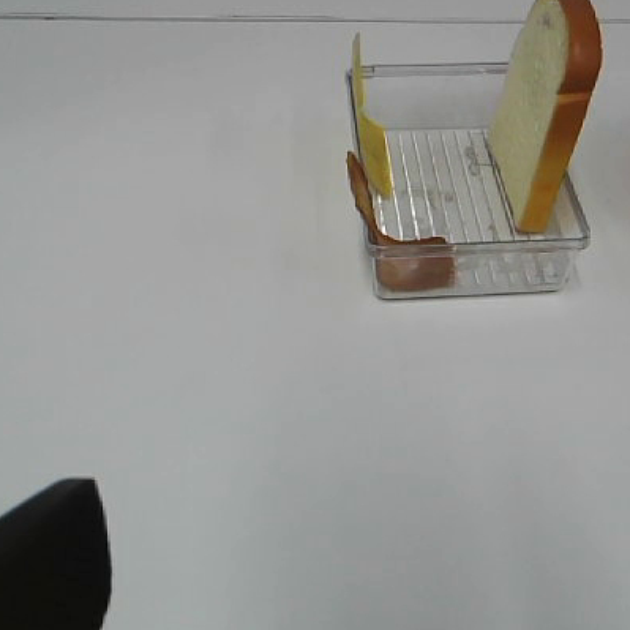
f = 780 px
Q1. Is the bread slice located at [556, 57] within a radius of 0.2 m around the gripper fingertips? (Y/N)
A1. N

